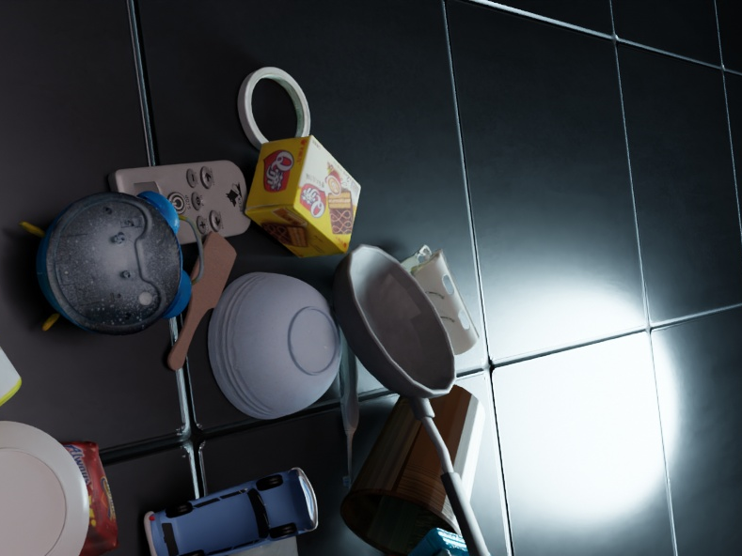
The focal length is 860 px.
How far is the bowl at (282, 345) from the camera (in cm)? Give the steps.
Edge pixels: (272, 273), (272, 419)
Actual size across the view ≈ 14.5 cm
Size in the image = 419 - 273 = 146 px
Distance = focal length · actual size / size in the image = 860 · 14.5 / 146 = 85.4 cm
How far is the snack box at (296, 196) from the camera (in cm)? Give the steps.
Edge pixels: (302, 136), (302, 257)
Actual size across the view ≈ 12.3 cm
Size in the image = 257 - 136 = 121 px
Distance = focal length · actual size / size in the image = 860 · 12.3 / 121 = 87.4 cm
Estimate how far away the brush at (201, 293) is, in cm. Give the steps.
Edge pixels: (222, 236), (179, 369)
Actual size across the view ≈ 13.2 cm
Size in the image = √((222 - 179)² + (369 - 236)²) = 140 px
Distance = focal length · actual size / size in the image = 860 · 13.2 / 140 = 81.1 cm
